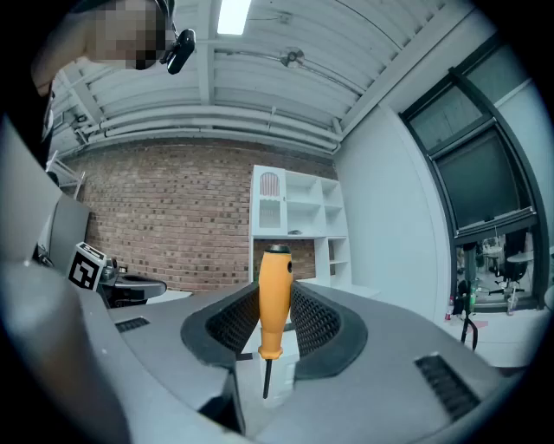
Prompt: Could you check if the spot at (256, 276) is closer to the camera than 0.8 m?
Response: Nope

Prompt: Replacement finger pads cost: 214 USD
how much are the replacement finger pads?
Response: The replacement finger pads cost 214 USD.

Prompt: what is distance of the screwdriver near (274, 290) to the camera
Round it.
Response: 0.1 m

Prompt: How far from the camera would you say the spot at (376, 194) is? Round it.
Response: 1.2 m

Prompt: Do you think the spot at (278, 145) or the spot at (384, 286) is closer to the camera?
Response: The spot at (384, 286)

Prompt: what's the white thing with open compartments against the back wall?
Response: A shelving unit

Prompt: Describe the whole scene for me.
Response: A wide fisheye view shows a gripper with dark textured fingers around an orange-yellow screwdriver pointing downward. Behind it are a brick wall, a white shelving unit and a white wall with a dark-framed window on the right. The ceiling is white with exposed beams and pipes.

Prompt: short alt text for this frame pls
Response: Gripper holding a screwdriver in a brick-walled room

